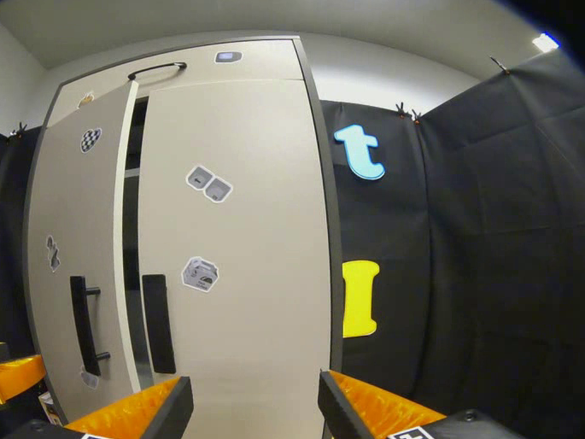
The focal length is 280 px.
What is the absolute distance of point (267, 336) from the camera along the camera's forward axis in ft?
1.050

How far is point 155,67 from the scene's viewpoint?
1.308 feet

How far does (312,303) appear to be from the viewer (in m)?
0.337

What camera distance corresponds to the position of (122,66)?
0.412 metres

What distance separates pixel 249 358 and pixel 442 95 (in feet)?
6.870

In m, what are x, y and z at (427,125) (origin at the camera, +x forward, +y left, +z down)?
(1.120, -0.650, -0.520)

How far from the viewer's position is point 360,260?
0.995m

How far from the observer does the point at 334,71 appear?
1.325 metres

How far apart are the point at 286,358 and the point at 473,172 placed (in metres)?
0.979

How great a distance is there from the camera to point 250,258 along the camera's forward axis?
1.109 feet

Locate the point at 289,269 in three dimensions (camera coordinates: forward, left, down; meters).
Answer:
(0.342, 0.003, 0.072)

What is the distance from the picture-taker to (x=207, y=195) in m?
0.349

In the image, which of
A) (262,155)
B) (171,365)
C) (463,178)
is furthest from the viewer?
(463,178)

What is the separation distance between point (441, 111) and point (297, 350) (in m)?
1.229

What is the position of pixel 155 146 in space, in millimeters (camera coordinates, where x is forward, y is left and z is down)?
(356, 196, -130)

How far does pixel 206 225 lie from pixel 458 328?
3.290ft

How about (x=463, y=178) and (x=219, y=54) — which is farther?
(x=463, y=178)

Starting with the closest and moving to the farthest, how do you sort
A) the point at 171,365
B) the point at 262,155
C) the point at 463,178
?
the point at 171,365 < the point at 262,155 < the point at 463,178

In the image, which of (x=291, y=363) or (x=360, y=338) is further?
(x=360, y=338)

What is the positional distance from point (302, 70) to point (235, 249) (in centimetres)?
37.2

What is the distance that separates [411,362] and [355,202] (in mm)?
804

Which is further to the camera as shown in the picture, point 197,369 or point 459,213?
point 459,213

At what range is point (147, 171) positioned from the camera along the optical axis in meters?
0.346
